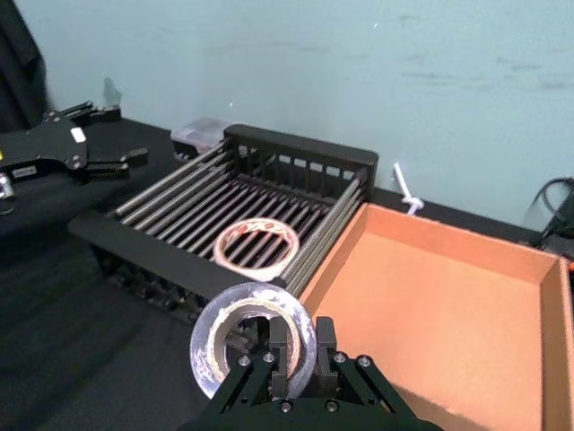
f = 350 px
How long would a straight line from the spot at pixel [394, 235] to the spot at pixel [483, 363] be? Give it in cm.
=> Approximately 16.7 cm
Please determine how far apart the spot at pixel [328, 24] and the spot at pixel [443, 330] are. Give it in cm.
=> Approximately 38.4 cm
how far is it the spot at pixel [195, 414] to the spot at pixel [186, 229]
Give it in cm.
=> Approximately 22.3 cm
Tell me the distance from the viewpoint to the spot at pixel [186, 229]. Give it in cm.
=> Approximately 43.6 cm
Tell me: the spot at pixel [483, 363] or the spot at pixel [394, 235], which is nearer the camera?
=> The spot at pixel [483, 363]
